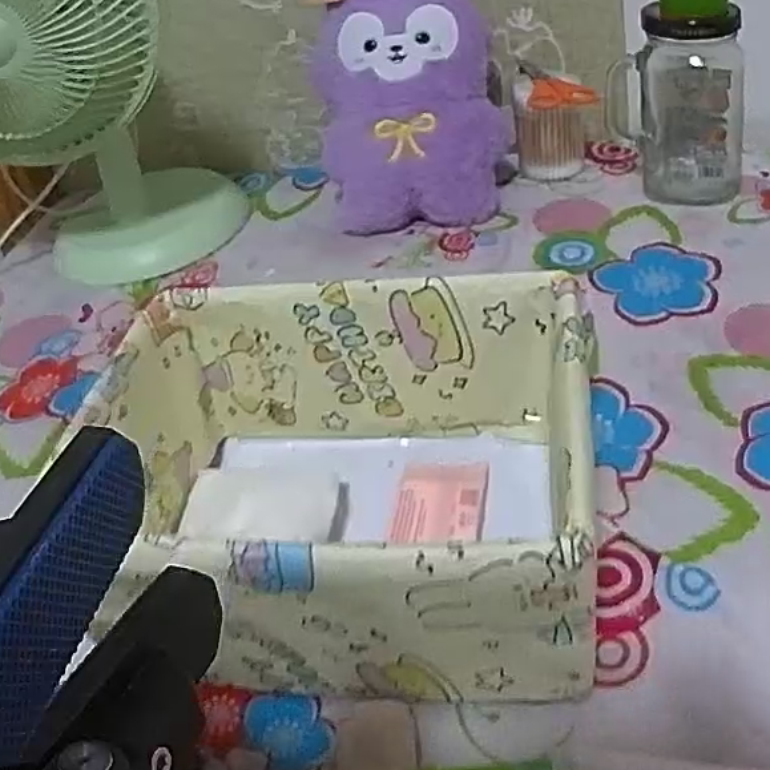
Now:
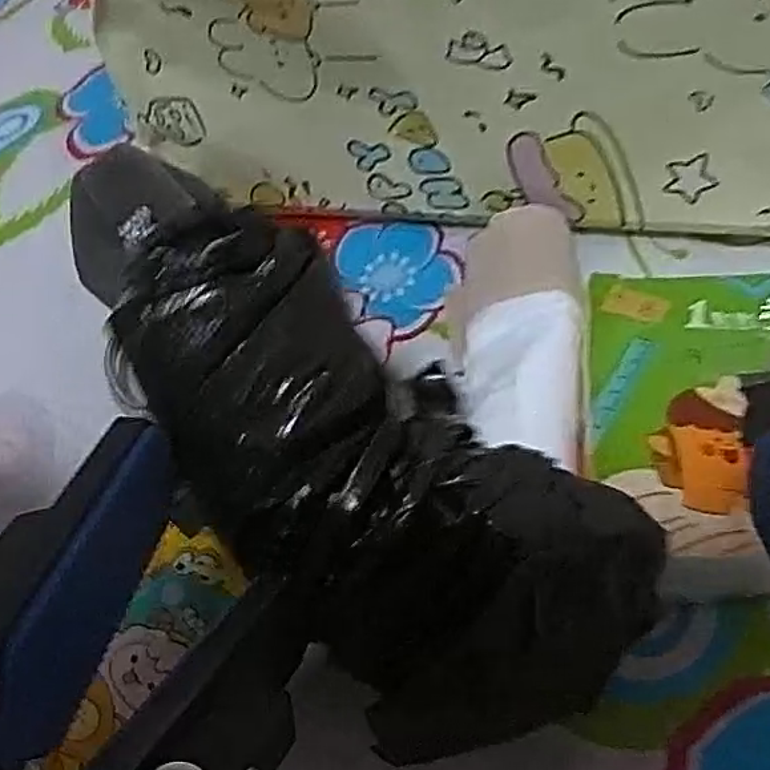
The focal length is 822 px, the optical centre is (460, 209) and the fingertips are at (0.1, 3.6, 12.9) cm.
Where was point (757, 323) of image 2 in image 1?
out of view
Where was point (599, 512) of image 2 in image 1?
out of view
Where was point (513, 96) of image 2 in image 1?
[353, 646]
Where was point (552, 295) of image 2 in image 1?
out of view
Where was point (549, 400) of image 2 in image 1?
out of view
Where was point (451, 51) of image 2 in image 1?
[304, 624]
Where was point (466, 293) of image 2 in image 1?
[337, 763]
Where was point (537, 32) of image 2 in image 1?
[363, 619]
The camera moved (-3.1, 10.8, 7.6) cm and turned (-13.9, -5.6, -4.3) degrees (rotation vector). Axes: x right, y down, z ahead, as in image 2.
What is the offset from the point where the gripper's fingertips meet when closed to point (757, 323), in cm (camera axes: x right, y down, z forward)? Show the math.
In image 1: out of view, so can't triangulate
Estimated depth: about 16.8 cm
Right of the camera: about 6.4 cm
Down from the camera: about 2.5 cm
From the fingertips = (right, down, depth) - fingertips = (6.4, 2.5, 16.8) - (0.1, 3.6, 12.9) = (6.3, -1.1, 3.9) cm
If I closed now, would that point be between the fingertips? no
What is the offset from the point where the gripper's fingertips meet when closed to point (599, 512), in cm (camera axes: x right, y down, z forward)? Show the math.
In image 1: out of view, so can't triangulate
Estimated depth: about 11.9 cm
Right of the camera: about 2.1 cm
Down from the camera: about 4.7 cm
From the fingertips = (right, down, depth) - fingertips = (2.1, 4.7, 11.9) - (0.1, 3.6, 12.9) = (2.0, 1.1, -1.0) cm
If I closed now, would that point be between the fingertips? maybe
